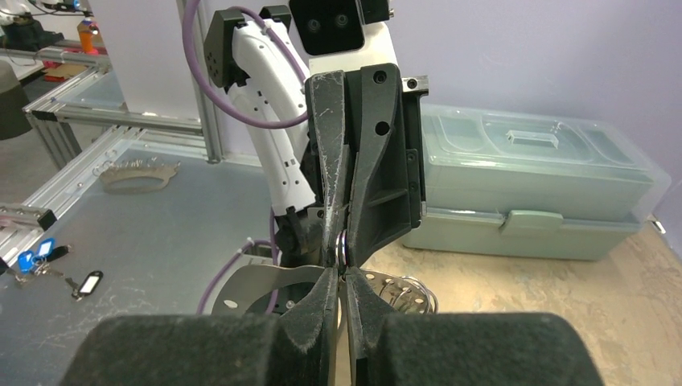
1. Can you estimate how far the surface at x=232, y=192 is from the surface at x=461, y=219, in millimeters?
roughly 459 millimeters
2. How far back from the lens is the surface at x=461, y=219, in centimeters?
About 58.1 centimeters.
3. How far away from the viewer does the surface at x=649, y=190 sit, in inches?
The camera is 22.0 inches from the surface at x=649, y=190.
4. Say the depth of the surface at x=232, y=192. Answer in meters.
Approximately 0.731 meters.
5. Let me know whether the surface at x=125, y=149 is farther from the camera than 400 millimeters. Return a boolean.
true
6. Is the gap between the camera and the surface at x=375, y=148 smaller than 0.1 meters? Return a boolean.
false
